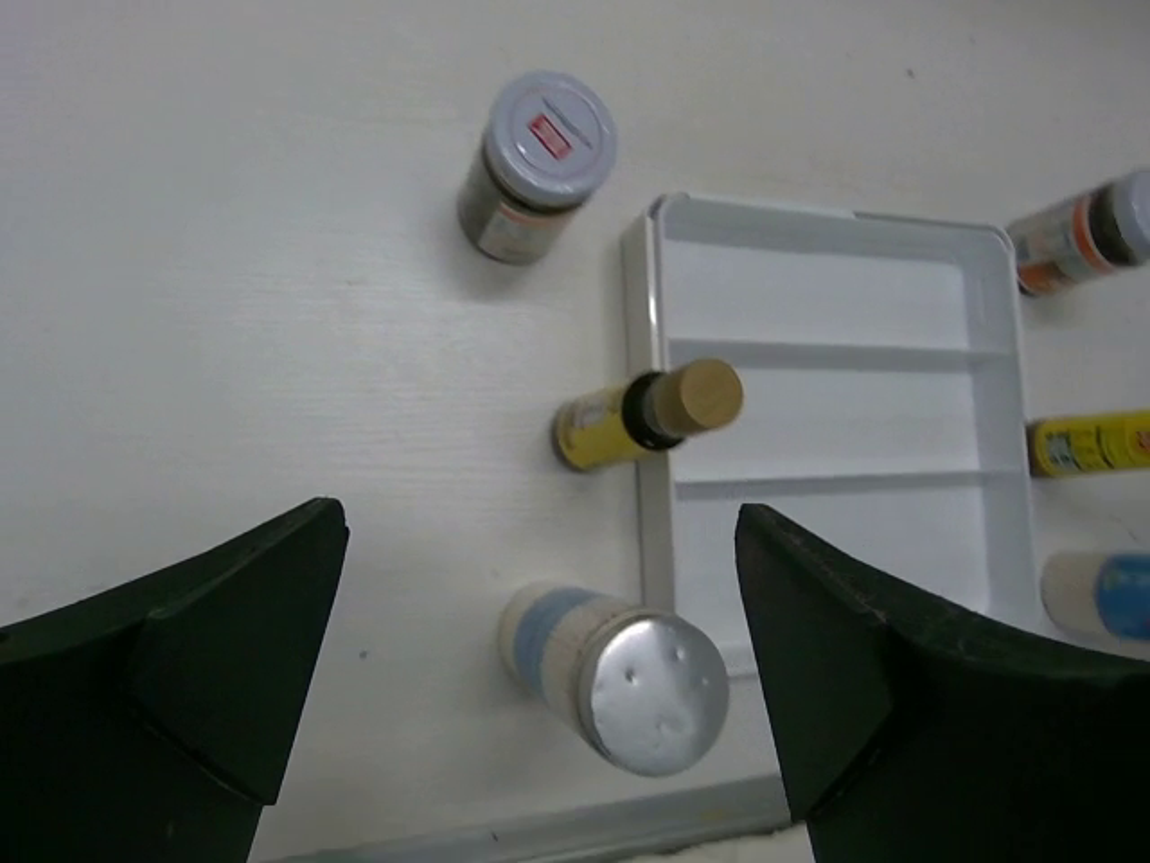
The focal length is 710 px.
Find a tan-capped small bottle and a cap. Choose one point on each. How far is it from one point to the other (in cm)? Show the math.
Tan-capped small bottle: pixel (640, 418), depth ≈ 30.8 cm
Cap: pixel (548, 142), depth ≈ 32.3 cm
Difference in the image plane ≈ 13.3 cm
Depth difference = 32.3 − 30.8 = 1.5 cm
Total distance = √(difference in the image plane² + depth difference²) = √(13.3² + 1.5²) = 13.4 cm
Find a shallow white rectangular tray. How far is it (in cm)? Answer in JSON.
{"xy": [865, 328], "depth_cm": 47.6}
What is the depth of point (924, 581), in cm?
47.3
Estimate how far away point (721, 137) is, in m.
0.463
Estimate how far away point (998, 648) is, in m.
0.073
